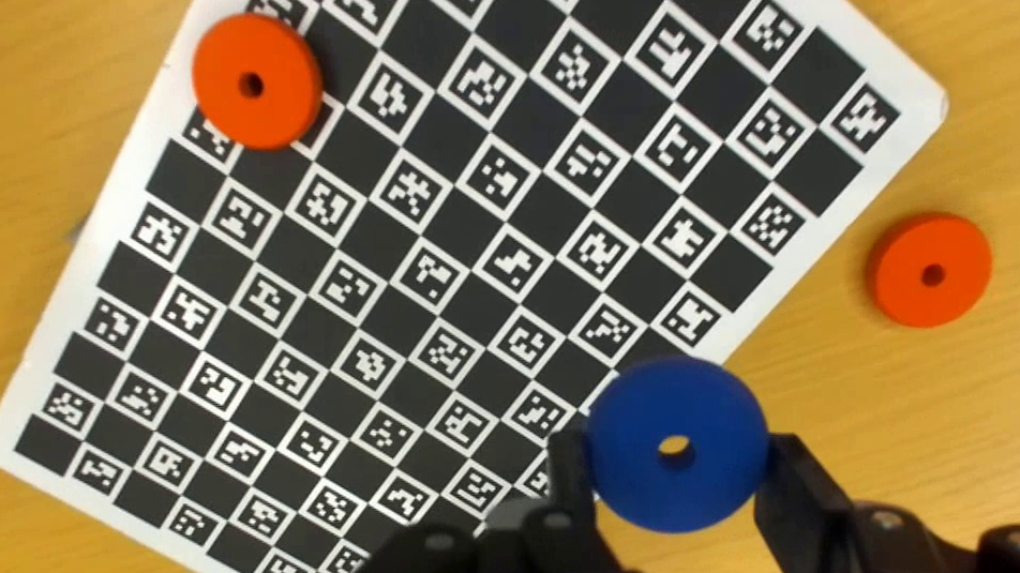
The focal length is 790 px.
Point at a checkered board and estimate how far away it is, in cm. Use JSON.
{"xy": [361, 303], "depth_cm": 26.7}
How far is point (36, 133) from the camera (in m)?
0.270
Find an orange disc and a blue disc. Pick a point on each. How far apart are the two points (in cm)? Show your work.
Orange disc: pixel (256, 70), depth ≈ 22.8 cm
Blue disc: pixel (675, 491), depth ≈ 16.3 cm
Gap in the image plane ≈ 15.7 cm
Depth gap = 22.8 - 16.3 = 6.5 cm
Total distance = √(gap in the image plane² + depth gap²) = √(15.7² + 6.5²) = 17.0 cm
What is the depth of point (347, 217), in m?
0.255
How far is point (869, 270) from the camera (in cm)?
26.0
